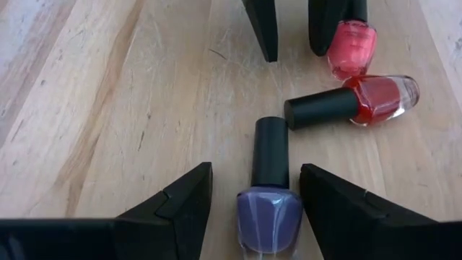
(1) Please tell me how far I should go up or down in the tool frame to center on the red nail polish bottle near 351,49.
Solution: Shift 5.3cm up.
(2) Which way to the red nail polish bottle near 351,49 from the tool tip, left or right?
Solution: Right, no doubt.
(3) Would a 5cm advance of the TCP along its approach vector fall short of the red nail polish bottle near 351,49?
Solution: no
